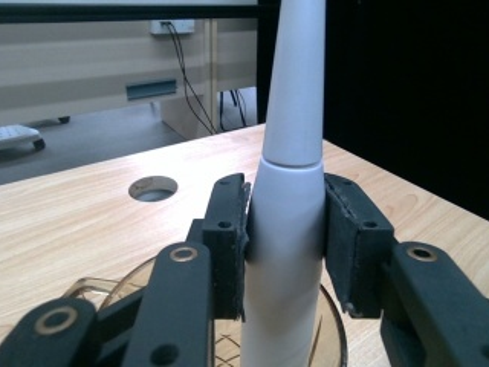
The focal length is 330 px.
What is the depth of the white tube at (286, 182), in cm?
9.4
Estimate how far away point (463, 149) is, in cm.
85.9
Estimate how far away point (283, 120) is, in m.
0.087
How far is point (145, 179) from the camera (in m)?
0.359
